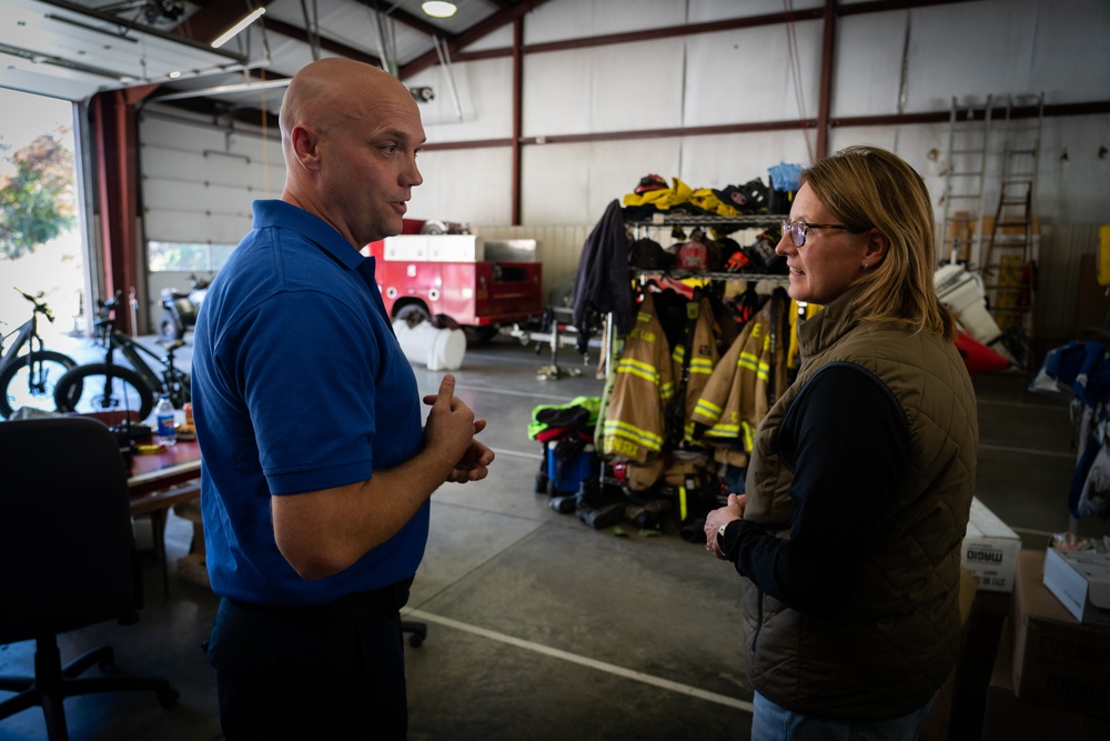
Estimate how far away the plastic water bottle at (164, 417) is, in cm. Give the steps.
Edge pixels: (165, 395), (166, 445)
Actual size ≈ 26.6 cm
Size in the image = √((166 - 165)² + (445 - 395)²) = 50 px
Focal length ≈ 690 px
Distance = focal length × actual size / size in the image = 690 × 26.6 / 50 = 367.1 cm
